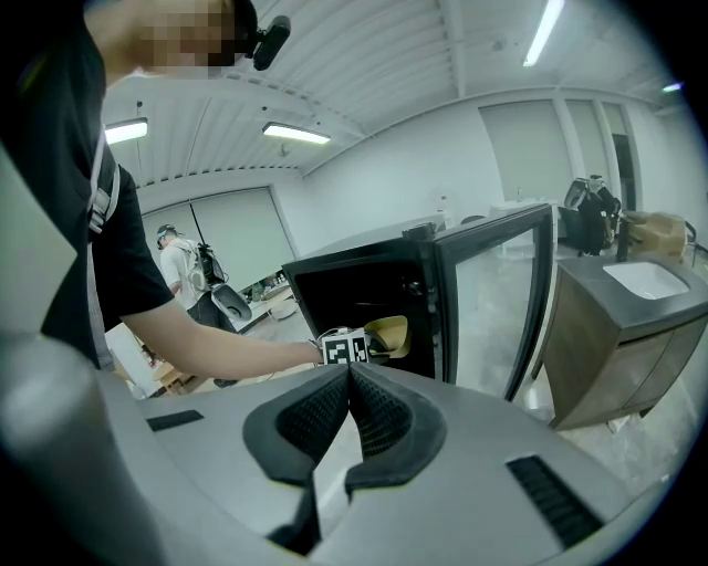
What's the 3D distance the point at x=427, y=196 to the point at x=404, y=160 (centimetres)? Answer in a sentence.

In the real scene, the point at x=427, y=196 and the point at x=404, y=160 are separated by 85.2 cm, point to point.

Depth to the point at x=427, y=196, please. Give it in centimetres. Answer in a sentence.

Relative to the camera, the point at x=427, y=196 sits at a depth of 289.2 cm.

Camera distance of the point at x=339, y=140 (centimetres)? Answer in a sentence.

From where the picture was taken, the point at x=339, y=140 is about 308.8 cm away.

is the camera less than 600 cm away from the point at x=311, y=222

yes

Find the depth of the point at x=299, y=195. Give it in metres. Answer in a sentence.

The distance from the camera to the point at x=299, y=195 is 3.862 m.

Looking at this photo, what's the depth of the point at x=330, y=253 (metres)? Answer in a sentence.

The estimated depth of the point at x=330, y=253 from the camera is 0.344 m.

